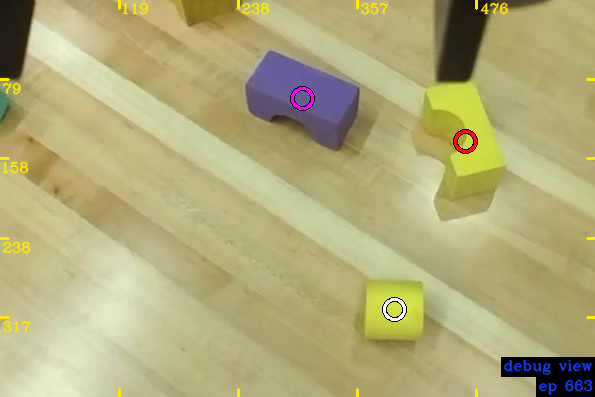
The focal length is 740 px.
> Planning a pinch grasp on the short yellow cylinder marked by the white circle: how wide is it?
Around 3.8 cm
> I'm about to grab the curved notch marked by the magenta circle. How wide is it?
Around 4.1 cm
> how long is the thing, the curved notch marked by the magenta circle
Around 8.1 cm
